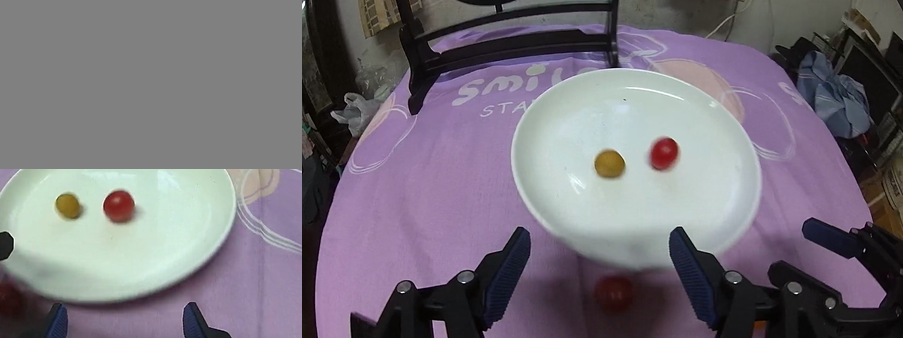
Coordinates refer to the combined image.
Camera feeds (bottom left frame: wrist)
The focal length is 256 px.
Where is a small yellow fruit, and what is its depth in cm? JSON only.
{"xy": [68, 205], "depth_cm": 25.5}
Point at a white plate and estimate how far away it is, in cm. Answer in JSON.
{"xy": [187, 250], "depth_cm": 21.6}
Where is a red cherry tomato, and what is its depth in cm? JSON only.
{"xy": [119, 205], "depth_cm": 23.7}
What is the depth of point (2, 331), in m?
0.198
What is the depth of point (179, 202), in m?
0.264
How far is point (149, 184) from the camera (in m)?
0.289
